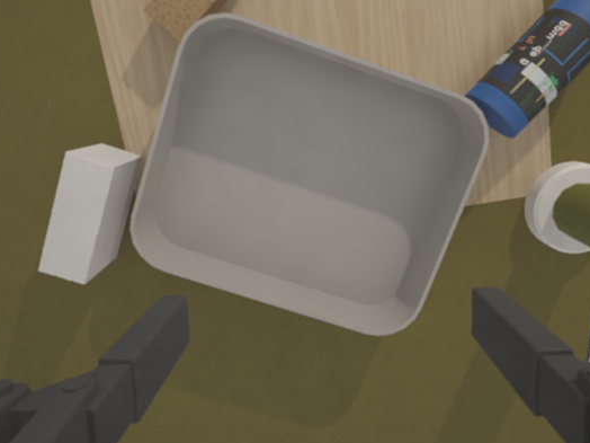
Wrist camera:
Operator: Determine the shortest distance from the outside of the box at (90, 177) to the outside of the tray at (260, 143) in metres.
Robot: 0.02 metres
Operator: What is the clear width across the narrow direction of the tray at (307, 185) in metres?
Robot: 0.22 metres
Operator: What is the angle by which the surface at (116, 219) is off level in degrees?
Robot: 90 degrees
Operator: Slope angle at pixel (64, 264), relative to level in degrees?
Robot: 0 degrees
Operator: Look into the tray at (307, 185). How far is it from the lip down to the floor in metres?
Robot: 0.05 metres
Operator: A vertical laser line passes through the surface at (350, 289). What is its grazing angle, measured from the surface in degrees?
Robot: 90 degrees
